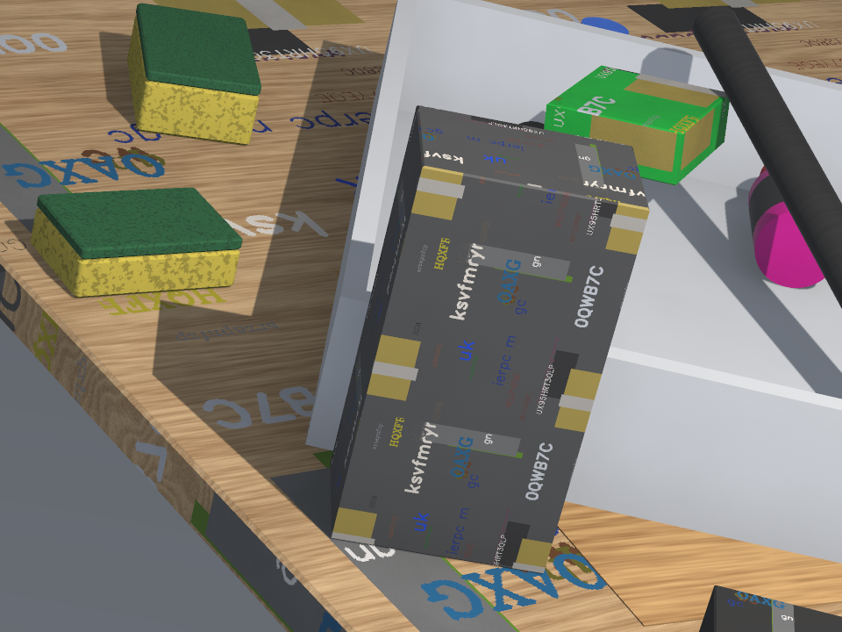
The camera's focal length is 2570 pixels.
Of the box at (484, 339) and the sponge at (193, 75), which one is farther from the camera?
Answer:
The sponge.
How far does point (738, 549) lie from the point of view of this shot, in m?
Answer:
1.13 meters.
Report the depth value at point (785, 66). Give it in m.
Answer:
1.69 meters.
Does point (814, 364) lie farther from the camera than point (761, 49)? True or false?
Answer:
False.
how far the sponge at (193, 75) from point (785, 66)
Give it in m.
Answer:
0.49 meters.
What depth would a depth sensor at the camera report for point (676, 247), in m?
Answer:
1.39 meters.
